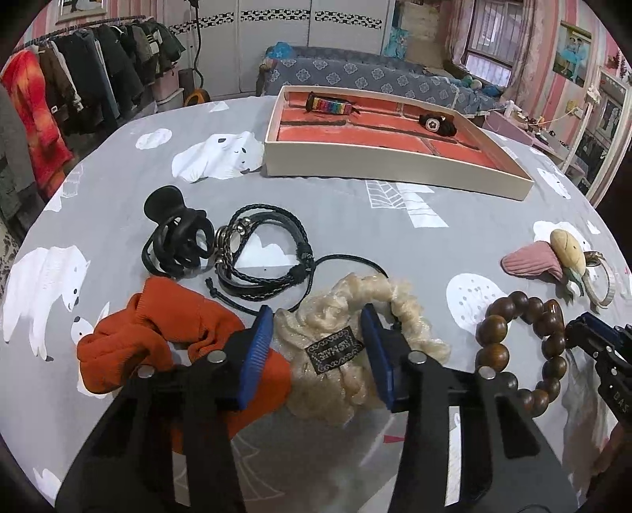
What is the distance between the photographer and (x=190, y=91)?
7.396 ft

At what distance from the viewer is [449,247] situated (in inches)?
6.82

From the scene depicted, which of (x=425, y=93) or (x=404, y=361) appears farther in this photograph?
(x=425, y=93)

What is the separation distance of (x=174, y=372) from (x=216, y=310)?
44 millimetres

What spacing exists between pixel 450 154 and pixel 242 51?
3.383 meters

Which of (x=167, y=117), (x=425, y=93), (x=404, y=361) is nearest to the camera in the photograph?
(x=404, y=361)

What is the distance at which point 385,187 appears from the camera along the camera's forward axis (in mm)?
216

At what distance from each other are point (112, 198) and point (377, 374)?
10.76 inches

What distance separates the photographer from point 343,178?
219mm

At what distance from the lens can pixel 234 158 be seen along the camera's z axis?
0.229m

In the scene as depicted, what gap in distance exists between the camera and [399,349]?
8.0 centimetres

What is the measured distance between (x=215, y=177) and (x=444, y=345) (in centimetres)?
22.1

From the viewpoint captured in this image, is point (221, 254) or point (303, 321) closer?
point (303, 321)

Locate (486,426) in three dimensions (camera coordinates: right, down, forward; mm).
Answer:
(45, 46, 39)

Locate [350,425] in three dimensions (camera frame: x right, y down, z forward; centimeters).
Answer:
(1.7, 8.3, 9.5)

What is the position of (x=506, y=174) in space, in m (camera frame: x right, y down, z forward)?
(0.220, -0.089, 0.206)

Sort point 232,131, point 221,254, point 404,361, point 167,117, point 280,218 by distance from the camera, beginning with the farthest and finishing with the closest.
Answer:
point 167,117
point 232,131
point 280,218
point 221,254
point 404,361

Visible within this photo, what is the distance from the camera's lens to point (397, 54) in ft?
8.076

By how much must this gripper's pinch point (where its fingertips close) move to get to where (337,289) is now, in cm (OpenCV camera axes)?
(1.1, -1.6, -1.2)

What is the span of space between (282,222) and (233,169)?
91mm

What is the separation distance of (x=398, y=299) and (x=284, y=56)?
2.676m

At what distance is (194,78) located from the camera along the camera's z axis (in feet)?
7.175

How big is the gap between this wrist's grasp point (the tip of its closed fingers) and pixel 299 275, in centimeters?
2.6

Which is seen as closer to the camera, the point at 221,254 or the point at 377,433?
the point at 377,433

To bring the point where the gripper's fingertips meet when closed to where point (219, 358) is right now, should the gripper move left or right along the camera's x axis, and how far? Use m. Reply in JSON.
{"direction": "left", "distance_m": 0.032}

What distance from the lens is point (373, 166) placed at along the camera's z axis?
0.688 ft

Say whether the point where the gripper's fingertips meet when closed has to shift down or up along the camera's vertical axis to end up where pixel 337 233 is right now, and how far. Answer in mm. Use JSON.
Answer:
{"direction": "up", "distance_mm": 48}
